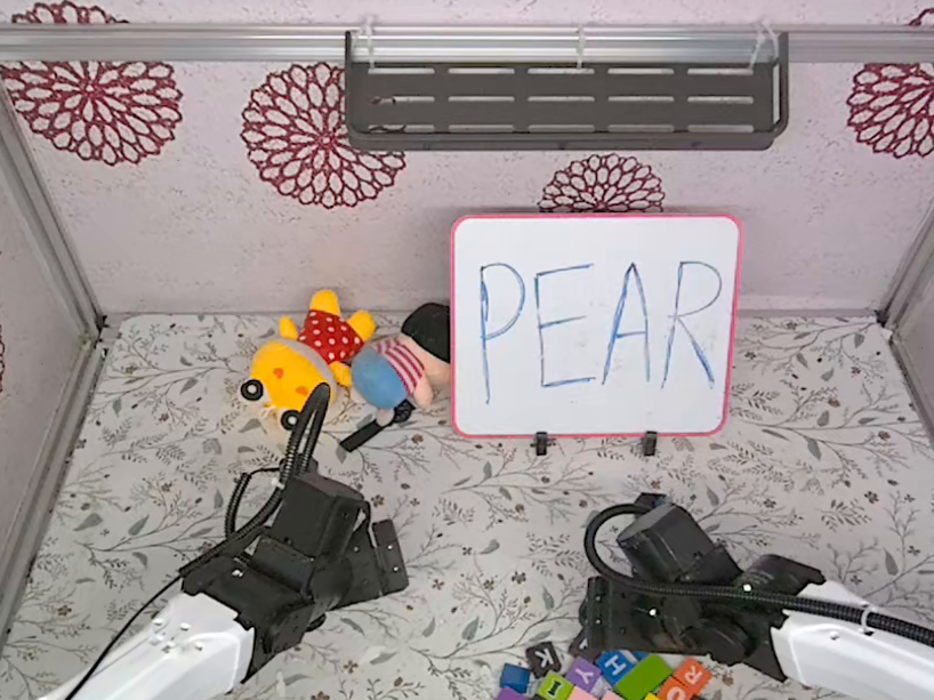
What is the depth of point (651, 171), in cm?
110.8
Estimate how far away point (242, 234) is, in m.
1.170
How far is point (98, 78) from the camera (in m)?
0.997
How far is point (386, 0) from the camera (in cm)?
92.6
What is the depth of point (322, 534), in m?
0.677
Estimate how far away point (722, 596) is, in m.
0.635
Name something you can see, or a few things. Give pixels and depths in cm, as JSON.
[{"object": "pink framed whiteboard", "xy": [562, 324], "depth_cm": 103.4}, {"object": "orange R block", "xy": [691, 677], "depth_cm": 88.7}, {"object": "pink striped plush doll", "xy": [412, 364], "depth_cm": 108.8}]
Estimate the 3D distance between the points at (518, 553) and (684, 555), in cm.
34.7
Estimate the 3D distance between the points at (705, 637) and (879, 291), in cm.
81.2
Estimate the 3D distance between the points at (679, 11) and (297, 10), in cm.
42.2
